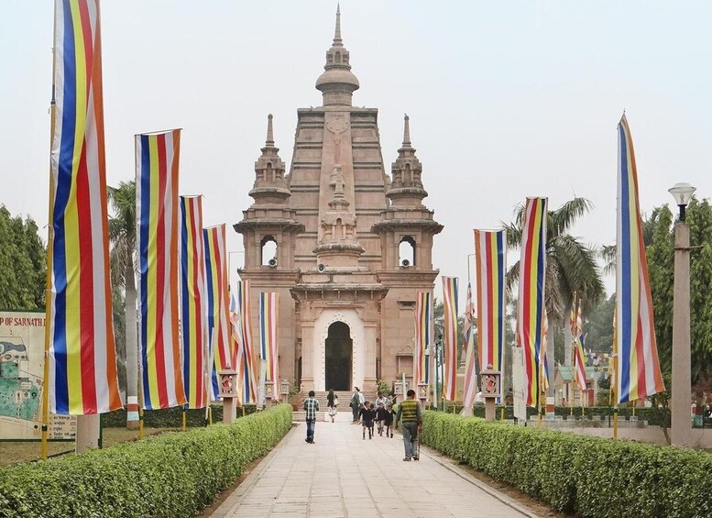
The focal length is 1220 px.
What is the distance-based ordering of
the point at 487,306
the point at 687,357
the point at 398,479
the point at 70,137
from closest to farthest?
the point at 70,137, the point at 687,357, the point at 398,479, the point at 487,306

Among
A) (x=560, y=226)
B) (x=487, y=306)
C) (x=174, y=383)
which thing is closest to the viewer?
(x=174, y=383)

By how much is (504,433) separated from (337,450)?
1211 cm

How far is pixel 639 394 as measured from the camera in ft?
54.6

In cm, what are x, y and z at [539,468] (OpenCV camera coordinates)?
(279, 320, 1856)

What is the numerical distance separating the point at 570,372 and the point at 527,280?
41.3m

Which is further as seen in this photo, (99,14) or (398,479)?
(398,479)

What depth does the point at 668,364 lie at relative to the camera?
4388cm

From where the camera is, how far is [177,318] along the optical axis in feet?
62.5

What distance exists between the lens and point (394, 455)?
3147 cm

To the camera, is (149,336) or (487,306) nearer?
(149,336)

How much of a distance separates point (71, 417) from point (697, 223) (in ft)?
96.7

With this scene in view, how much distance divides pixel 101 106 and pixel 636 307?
25.8ft

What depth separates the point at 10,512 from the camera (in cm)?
809

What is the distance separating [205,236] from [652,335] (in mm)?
12875

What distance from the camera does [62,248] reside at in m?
12.1

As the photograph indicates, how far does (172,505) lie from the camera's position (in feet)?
47.9

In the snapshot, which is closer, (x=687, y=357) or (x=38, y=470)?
(x=38, y=470)

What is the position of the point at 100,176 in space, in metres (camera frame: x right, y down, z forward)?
(-2.66, -0.86, 12.65)

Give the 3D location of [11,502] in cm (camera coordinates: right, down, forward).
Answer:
(-234, 165, 826)

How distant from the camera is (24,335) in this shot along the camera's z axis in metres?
22.3

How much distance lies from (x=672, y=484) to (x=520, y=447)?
8624 millimetres

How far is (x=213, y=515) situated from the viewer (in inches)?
664
